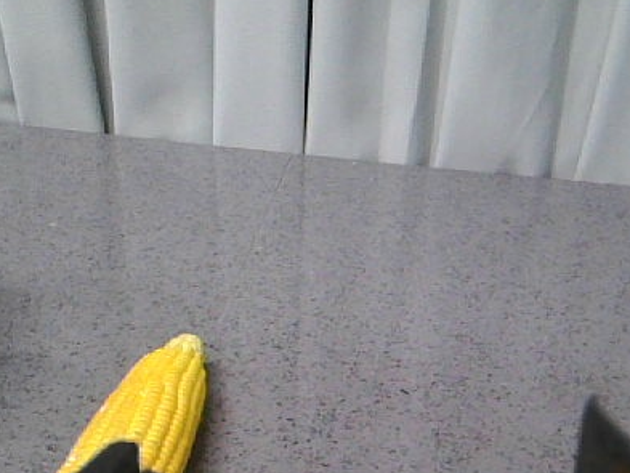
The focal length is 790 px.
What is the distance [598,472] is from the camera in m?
0.100

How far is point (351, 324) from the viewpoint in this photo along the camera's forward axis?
0.529 metres

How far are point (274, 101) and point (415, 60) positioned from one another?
0.468ft

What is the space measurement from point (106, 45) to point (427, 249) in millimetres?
379

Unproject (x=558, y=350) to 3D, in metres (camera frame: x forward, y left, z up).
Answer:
(0.516, -0.162, -0.076)

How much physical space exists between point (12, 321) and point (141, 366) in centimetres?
14.5

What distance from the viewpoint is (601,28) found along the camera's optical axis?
2.331ft

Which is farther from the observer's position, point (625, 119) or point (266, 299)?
point (625, 119)

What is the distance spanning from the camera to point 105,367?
0.474 m

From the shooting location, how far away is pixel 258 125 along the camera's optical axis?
0.796m

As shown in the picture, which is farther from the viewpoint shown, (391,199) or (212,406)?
(391,199)

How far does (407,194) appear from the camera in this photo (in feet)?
2.387

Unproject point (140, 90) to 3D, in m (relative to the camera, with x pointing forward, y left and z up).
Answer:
(0.796, 0.171, 0.143)

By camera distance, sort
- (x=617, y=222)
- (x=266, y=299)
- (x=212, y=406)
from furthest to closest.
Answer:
(x=617, y=222) → (x=266, y=299) → (x=212, y=406)

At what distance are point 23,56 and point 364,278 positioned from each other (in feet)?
1.394

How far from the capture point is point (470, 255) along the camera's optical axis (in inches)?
24.73

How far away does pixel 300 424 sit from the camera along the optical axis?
0.436m

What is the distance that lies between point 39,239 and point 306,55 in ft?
1.004

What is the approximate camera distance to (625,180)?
0.775 m

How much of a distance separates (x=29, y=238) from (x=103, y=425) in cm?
29.1

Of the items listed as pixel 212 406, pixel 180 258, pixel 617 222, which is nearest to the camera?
pixel 212 406

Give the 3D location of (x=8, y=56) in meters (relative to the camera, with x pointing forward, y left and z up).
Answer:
(0.787, 0.293, 0.171)

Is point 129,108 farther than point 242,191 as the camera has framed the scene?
Yes
